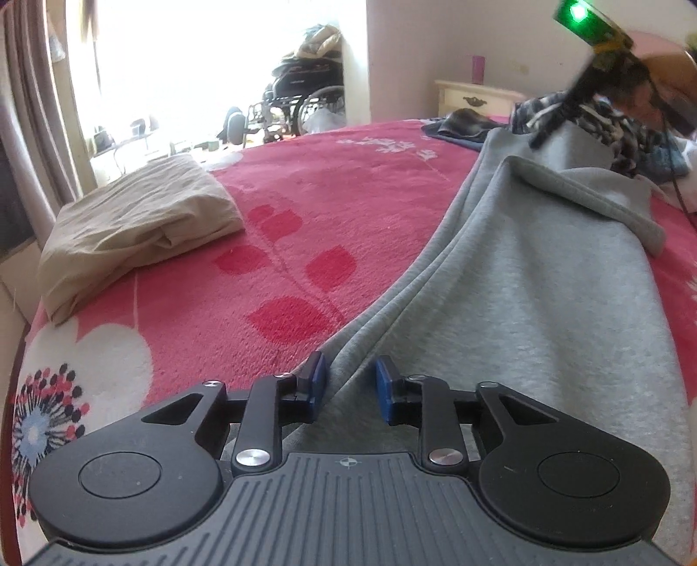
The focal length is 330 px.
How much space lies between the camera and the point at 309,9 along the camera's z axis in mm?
1585

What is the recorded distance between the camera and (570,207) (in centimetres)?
28.2

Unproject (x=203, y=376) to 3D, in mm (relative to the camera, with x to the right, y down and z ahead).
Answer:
(-84, 51, 170)

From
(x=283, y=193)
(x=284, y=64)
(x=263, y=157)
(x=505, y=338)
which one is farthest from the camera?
(x=284, y=64)

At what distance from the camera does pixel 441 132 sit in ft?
1.827

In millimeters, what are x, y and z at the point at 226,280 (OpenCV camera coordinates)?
(-96, -5, 243)

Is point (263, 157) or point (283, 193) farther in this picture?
point (263, 157)

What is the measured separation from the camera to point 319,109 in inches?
69.19

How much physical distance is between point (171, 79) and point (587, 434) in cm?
254.5

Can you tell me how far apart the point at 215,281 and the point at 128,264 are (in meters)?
0.094

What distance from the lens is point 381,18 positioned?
124.9 centimetres

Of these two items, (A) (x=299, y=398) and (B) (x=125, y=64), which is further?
(B) (x=125, y=64)

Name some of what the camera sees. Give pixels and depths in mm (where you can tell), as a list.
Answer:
- cream nightstand [474, 98]: 1319 mm
- grey sweatshirt-like garment [544, 283]
- wheelchair [304, 96]: 1768 mm
- pink flowered bed cover [304, 209]: 338 mm
- folded beige cloth [139, 217]: 254 mm

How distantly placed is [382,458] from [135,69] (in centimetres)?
258.8

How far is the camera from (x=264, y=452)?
2.53 inches

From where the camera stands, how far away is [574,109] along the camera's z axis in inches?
15.80

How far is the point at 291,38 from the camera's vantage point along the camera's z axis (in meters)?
1.715

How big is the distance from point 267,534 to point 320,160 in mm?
479
